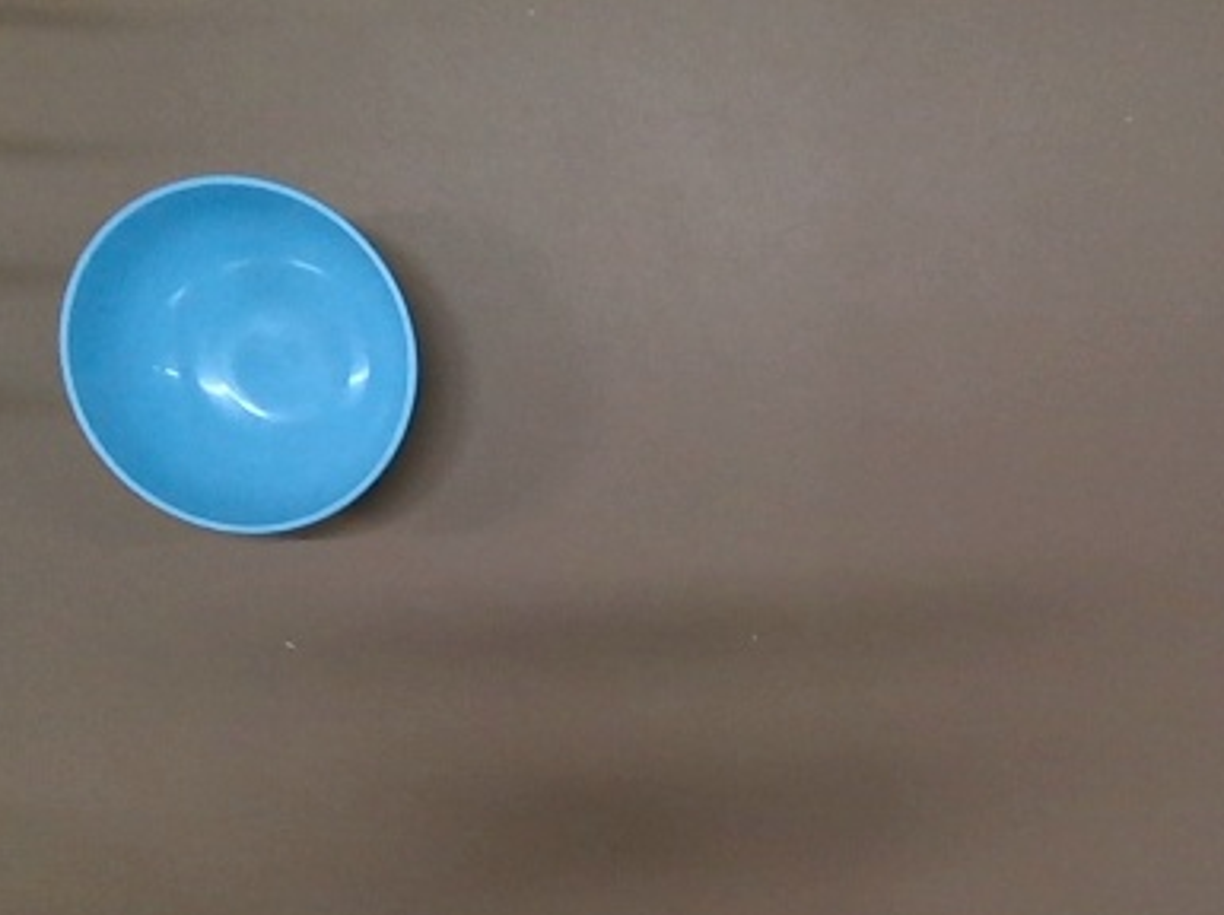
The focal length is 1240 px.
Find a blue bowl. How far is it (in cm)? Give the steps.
Position in the image: (240, 360)
Endpoints: (61, 354), (414, 354)
Size in the image = 414 − 61 = 353 px
Actual size ≈ 13.1 cm
Distance from the camera = focal length × actual size / size in the image = 1240 × 13.1 / 353 = 46.0 cm
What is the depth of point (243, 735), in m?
0.552
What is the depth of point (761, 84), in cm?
50.4
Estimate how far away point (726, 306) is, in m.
0.522
